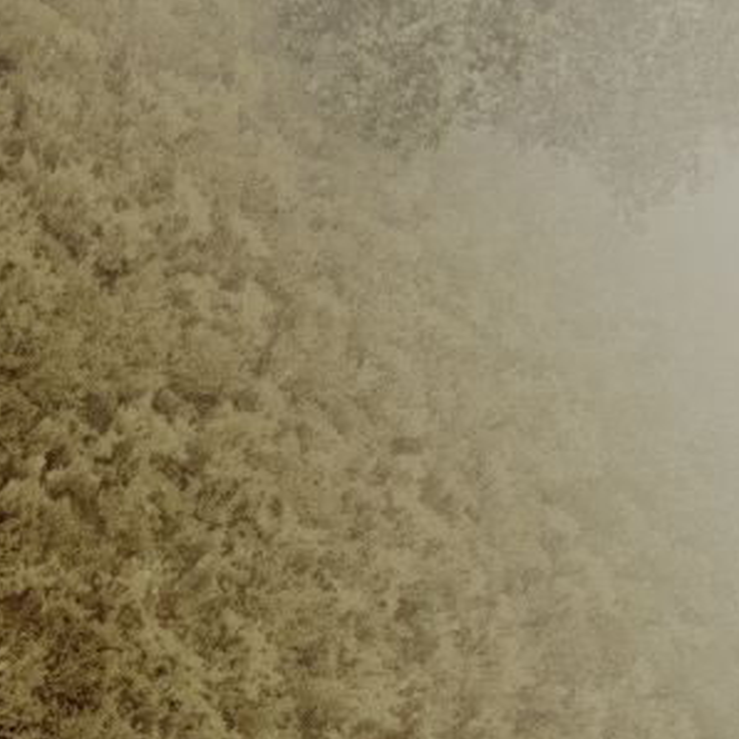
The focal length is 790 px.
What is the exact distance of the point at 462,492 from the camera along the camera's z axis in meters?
8.41

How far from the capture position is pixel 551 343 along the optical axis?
41.2ft

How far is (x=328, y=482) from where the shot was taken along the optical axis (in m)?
6.85

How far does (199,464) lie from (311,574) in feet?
4.17

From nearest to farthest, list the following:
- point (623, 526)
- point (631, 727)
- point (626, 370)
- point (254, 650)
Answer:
point (254, 650) < point (631, 727) < point (623, 526) < point (626, 370)

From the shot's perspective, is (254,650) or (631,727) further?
(631,727)

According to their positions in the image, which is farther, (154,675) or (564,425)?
(564,425)

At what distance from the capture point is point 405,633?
658cm

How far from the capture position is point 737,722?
32.3 feet

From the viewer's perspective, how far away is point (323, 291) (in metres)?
8.69

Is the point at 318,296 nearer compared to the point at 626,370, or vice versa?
the point at 318,296

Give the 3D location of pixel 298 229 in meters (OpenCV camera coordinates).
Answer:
(-0.76, -1.36, 8.44)

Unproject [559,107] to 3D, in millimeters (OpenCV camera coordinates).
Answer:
(3047, -4179, 14703)

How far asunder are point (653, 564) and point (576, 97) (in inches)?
292

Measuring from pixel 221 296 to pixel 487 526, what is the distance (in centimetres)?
352

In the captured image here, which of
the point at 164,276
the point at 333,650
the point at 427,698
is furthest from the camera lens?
the point at 164,276

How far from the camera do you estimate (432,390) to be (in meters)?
9.51

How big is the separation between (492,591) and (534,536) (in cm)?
185

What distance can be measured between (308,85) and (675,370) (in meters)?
10.3

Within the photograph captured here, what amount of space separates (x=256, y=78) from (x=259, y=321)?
14.3ft

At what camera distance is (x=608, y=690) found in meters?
7.78

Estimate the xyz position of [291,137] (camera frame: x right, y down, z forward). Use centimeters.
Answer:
(-108, -290, 1095)

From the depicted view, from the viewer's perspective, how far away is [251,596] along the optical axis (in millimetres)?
5672
